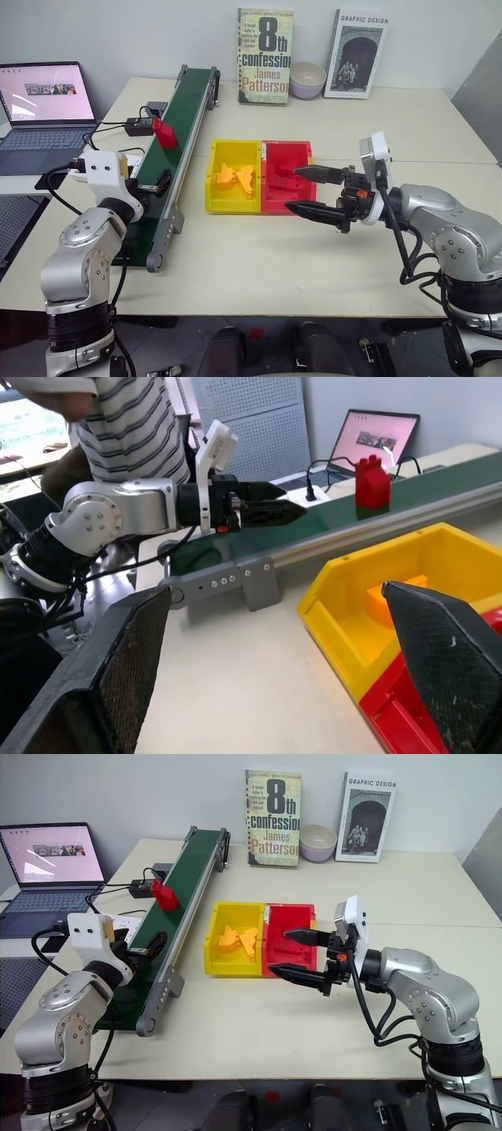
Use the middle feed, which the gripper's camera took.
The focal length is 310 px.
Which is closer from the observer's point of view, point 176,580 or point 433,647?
point 433,647

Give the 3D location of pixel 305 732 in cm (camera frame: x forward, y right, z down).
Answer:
(24.8, 4.7, 13.5)

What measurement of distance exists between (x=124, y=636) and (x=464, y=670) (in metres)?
0.074

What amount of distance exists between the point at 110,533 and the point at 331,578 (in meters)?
0.229

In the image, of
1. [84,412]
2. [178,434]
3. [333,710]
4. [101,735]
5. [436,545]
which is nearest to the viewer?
[101,735]

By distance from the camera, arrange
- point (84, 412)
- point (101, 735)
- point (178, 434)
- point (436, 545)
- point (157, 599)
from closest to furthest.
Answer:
1. point (101, 735)
2. point (157, 599)
3. point (436, 545)
4. point (84, 412)
5. point (178, 434)

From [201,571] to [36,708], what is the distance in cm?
29.3

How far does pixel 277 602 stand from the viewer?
375mm

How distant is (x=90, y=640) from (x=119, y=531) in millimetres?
281

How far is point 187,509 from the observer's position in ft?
1.101

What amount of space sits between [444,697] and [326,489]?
66.1 centimetres

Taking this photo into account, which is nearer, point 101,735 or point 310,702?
point 101,735

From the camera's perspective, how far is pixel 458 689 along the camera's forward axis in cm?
6.8

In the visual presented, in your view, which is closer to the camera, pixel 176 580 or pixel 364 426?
pixel 176 580

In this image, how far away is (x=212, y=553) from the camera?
0.376 m

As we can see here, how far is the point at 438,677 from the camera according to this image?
0.244ft

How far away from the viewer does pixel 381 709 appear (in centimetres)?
21.2

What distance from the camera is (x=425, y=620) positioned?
8.0cm

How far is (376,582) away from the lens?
0.325m

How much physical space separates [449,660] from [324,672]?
0.758 feet

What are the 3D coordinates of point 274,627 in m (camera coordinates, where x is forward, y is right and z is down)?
(0.347, 0.030, 0.069)

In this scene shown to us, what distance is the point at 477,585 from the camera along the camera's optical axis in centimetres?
29.3

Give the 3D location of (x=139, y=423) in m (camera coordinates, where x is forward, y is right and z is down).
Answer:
(0.837, -0.295, -0.386)
